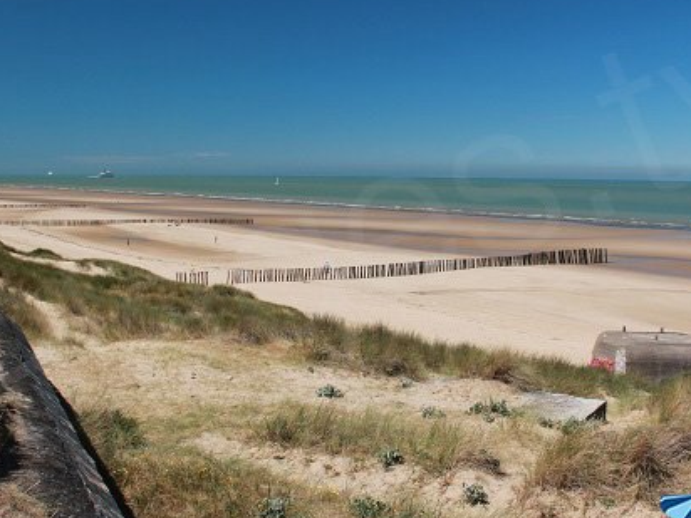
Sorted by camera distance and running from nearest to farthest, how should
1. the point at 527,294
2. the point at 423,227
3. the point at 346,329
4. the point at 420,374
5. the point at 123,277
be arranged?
1. the point at 420,374
2. the point at 346,329
3. the point at 123,277
4. the point at 527,294
5. the point at 423,227

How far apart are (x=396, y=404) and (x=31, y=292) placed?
950 cm

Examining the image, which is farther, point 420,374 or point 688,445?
point 420,374

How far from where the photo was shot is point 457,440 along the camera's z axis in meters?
6.85

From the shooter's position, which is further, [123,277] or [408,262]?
[408,262]

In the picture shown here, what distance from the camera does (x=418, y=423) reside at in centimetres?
788

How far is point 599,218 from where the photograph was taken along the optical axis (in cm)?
6488

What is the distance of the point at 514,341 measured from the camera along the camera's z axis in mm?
16958

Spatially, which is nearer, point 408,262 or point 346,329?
point 346,329

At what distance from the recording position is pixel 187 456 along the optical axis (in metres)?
6.62

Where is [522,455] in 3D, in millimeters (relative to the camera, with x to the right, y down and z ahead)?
(1896, 2100, 6764)

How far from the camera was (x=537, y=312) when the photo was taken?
856 inches

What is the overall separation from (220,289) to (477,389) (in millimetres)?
13272

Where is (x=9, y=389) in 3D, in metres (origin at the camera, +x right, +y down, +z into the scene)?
(-2.87, 1.12, 5.70)

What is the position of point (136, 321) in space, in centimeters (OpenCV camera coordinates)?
(-401, 120, 1268)

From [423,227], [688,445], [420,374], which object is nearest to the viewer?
[688,445]

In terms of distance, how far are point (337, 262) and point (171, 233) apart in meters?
19.8

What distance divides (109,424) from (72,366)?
2963 millimetres

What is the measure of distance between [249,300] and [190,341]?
755cm

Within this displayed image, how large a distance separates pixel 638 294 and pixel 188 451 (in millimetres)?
22921

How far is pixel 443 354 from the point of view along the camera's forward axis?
11.7m

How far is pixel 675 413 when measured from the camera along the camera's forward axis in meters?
7.13

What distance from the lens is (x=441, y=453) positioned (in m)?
6.49
